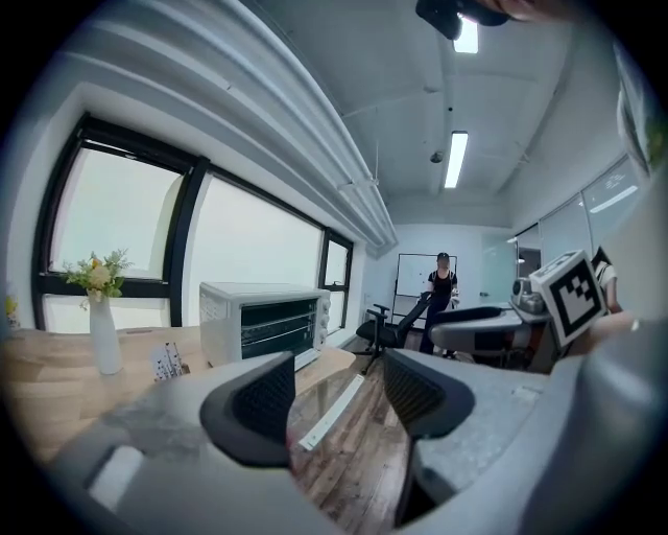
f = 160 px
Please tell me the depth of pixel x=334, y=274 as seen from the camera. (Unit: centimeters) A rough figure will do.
255
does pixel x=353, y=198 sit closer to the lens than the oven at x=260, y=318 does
No
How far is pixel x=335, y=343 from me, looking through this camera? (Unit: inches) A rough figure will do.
89
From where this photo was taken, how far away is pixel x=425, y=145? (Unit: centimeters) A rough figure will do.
191
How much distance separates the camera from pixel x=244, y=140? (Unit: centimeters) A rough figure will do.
76
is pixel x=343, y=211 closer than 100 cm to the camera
No
